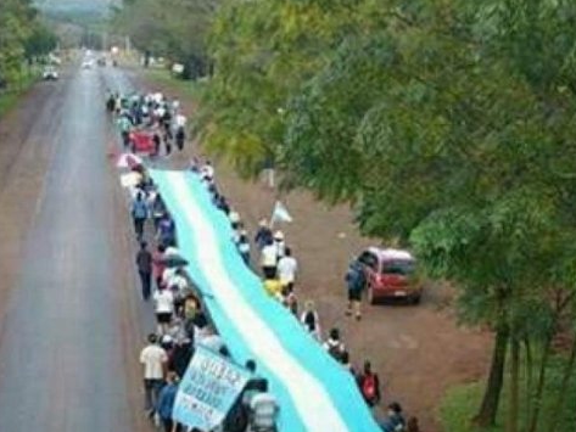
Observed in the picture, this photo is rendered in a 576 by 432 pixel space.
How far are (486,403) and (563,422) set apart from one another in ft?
4.14

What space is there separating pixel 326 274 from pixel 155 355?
11812 millimetres

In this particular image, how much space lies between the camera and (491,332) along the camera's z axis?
25187mm

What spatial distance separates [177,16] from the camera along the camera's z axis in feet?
255

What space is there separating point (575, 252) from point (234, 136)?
41.0 ft

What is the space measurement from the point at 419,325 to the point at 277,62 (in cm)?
879

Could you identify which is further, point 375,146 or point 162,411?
point 162,411

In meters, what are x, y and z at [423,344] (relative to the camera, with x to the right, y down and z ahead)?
(2.69, 2.57, 25.06)

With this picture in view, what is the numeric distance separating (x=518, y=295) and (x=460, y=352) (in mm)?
10564

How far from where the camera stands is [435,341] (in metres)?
25.3

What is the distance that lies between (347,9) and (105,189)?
98.1 feet

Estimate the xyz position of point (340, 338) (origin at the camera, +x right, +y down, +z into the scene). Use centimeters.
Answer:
(104, 245, 2502)

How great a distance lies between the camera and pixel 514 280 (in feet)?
42.3

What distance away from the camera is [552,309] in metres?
14.3

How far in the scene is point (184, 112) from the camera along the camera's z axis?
68.9 metres

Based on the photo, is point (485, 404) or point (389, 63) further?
point (485, 404)

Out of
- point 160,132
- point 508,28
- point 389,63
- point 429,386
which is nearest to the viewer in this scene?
point 508,28

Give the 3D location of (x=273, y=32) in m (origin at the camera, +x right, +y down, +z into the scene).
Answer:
(-0.24, -2.97, 20.36)

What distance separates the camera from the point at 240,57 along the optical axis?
2489 cm

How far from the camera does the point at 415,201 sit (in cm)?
1418

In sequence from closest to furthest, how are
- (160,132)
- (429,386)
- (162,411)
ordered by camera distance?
(162,411) < (429,386) < (160,132)

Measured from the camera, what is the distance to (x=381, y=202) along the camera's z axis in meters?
14.9
